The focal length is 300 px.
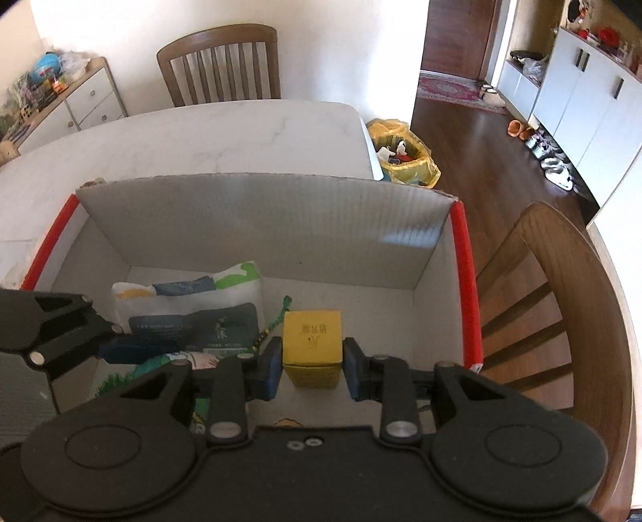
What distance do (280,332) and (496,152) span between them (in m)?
2.009

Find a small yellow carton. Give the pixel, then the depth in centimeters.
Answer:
(312,345), 15.0 centimeters

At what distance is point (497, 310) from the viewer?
1014 mm

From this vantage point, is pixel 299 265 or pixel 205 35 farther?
pixel 205 35

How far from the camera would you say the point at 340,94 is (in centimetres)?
104.7

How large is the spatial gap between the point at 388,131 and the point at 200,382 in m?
1.229

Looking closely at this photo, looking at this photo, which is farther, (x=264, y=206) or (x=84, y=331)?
(x=264, y=206)

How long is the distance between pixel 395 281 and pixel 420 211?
8.2cm

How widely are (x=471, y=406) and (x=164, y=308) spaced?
0.589 feet

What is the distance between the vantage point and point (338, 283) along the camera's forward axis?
0.820ft

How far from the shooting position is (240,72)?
0.910 m

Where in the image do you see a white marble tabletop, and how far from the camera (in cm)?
(201, 137), 38.3 cm

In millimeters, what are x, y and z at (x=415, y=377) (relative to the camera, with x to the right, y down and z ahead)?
(33, 33, 90)

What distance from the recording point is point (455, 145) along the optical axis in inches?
63.06

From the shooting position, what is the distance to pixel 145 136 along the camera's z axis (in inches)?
15.91

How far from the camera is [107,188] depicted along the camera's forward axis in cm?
17.7

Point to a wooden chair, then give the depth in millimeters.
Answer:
(221, 64), 878 millimeters

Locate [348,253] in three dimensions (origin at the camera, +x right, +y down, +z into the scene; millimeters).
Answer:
(24, -16, 214)

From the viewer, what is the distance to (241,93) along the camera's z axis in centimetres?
98.6

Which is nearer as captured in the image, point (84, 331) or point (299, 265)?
point (84, 331)
